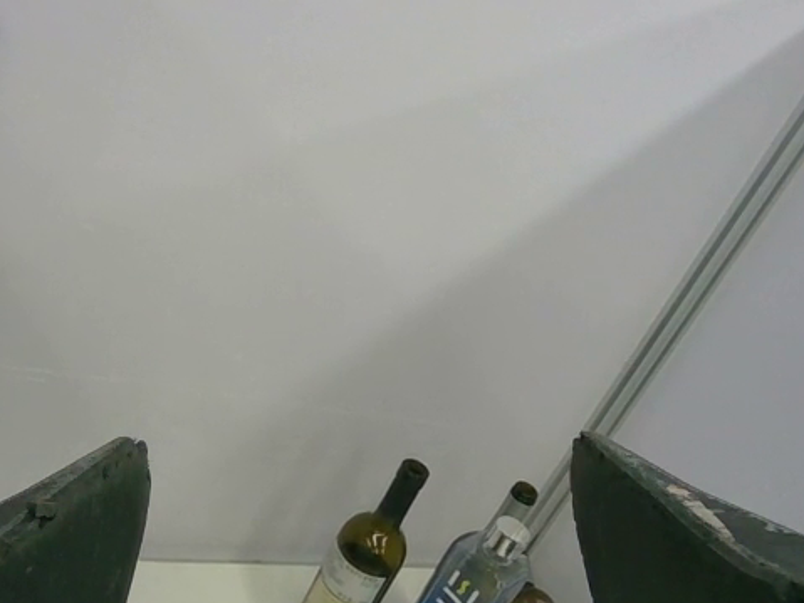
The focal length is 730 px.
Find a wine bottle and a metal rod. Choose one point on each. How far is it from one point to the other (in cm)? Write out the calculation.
Wine bottle: pixel (363, 561), depth ≈ 73.4 cm
Metal rod: pixel (803, 120), depth ≈ 80.4 cm
Difference in the image plane ≈ 68.1 cm
Depth difference = 80.4 - 73.4 = 7.0 cm
Distance = √(difference in the image plane² + depth difference²) = √(68.1² + 7.0²) = 68.5 cm
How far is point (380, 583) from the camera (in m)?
0.741
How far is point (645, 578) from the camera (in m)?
0.109
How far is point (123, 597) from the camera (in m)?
0.134
